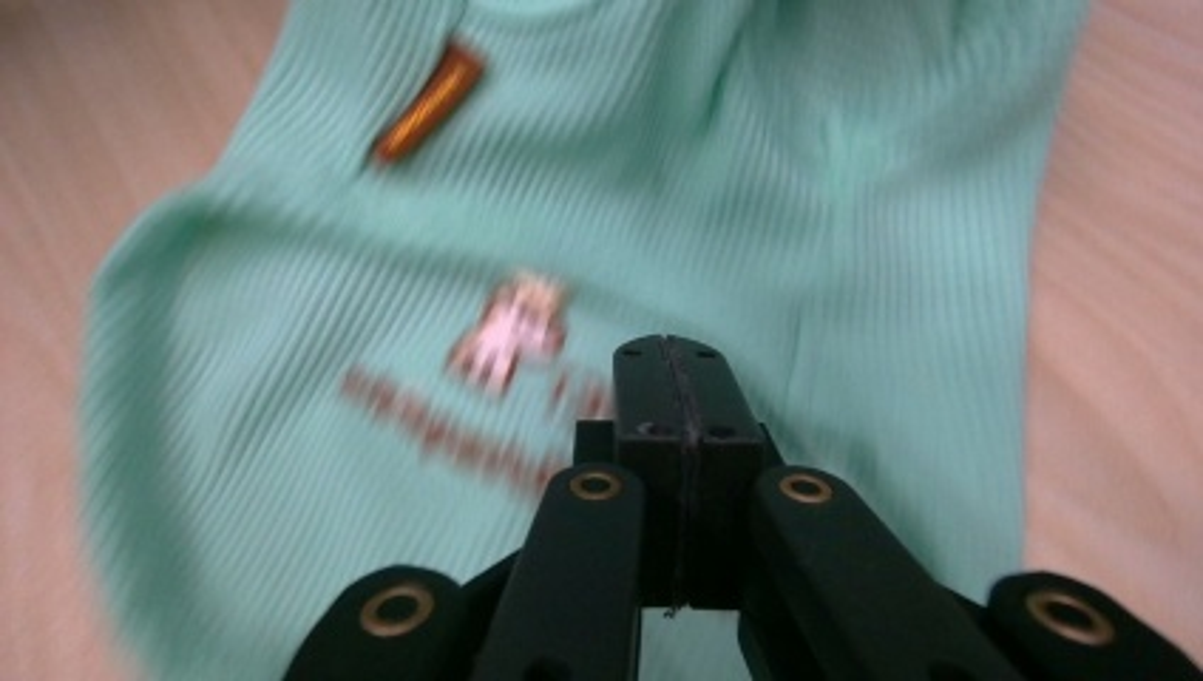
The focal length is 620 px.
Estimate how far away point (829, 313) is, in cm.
13.5
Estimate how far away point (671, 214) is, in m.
0.149
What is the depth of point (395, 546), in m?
0.120
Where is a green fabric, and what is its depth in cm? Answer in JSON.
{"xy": [758, 163], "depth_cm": 15.3}
